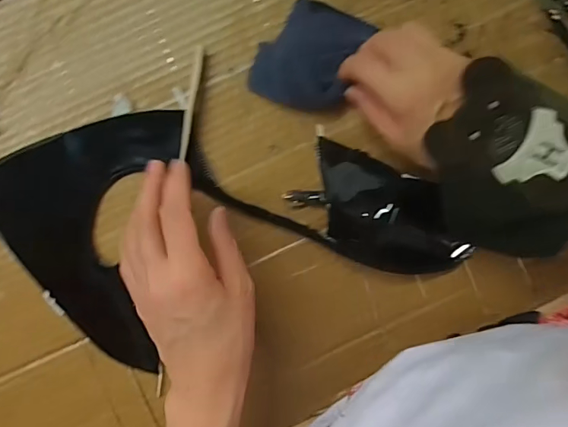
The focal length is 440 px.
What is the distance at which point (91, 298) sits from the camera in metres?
0.36

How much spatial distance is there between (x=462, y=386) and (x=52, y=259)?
31.1 centimetres

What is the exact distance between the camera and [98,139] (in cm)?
35.0

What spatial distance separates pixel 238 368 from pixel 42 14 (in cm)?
31.6

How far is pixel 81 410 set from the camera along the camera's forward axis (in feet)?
1.20

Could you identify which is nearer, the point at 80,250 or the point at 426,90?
the point at 426,90

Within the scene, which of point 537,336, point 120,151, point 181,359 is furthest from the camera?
point 120,151

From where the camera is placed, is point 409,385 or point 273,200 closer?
point 409,385

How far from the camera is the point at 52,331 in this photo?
35.8 centimetres

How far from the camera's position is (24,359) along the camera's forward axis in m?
0.36

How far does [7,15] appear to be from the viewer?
0.35 metres

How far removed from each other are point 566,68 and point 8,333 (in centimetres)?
49.9

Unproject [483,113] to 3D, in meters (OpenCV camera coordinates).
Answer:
(0.129, -0.064, 0.280)

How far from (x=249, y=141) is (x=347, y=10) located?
13.2cm

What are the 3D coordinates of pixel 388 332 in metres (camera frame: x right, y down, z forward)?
(0.086, 0.098, 0.367)

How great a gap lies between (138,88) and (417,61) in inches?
8.47

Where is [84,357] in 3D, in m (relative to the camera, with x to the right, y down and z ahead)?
(-0.161, 0.116, 0.362)

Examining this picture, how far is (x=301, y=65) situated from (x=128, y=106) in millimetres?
143

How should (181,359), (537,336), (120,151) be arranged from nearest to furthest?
(181,359) → (537,336) → (120,151)

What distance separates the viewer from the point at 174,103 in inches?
13.93

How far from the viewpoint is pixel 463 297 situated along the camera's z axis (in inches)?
14.37

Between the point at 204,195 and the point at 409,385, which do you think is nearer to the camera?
the point at 409,385

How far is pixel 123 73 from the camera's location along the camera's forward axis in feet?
1.15
